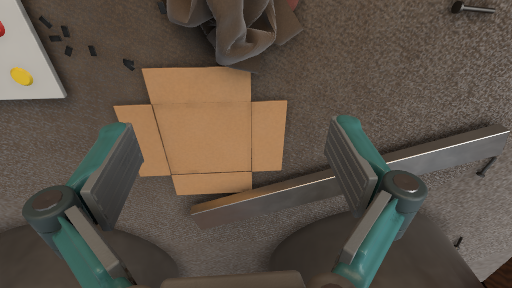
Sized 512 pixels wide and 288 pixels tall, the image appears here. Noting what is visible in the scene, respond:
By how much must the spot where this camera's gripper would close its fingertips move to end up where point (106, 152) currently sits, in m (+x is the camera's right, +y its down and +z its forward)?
(-0.050, 0.007, -0.029)

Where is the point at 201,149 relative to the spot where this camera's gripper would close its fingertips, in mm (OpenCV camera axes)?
(-90, 14, 351)

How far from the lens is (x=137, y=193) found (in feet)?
1.821

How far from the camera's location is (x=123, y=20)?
348 millimetres

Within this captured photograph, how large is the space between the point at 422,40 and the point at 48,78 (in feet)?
1.792

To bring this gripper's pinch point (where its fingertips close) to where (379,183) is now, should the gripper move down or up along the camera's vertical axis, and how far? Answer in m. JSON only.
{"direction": "down", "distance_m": 0.019}

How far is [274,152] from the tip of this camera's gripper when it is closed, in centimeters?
36.8

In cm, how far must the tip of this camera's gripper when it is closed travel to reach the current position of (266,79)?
29.5

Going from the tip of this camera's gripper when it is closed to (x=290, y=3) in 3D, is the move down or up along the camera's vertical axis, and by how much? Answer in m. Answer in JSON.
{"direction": "up", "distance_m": 0.178}

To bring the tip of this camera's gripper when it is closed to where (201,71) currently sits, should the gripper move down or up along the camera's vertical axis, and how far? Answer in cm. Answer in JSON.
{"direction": "up", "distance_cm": 10.5}

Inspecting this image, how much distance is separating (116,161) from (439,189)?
707 millimetres

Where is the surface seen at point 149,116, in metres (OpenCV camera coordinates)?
(-0.176, -0.045, 0.433)

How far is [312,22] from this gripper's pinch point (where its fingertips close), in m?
0.296

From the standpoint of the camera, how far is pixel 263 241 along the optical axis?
70.2 centimetres

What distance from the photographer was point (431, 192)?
0.618 meters

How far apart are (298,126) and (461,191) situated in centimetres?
46.0

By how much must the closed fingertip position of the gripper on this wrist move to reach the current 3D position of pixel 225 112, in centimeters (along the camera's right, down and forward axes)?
(-4.0, -5.0, 30.5)

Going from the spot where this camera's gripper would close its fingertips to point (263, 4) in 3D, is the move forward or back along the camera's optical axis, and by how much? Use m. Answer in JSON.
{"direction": "forward", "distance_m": 0.169}

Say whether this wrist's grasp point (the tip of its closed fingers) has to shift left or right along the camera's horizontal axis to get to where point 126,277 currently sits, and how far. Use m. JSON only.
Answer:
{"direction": "left", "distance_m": 0.027}

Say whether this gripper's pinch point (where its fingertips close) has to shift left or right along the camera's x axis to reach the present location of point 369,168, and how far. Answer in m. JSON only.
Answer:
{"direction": "right", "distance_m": 0.055}
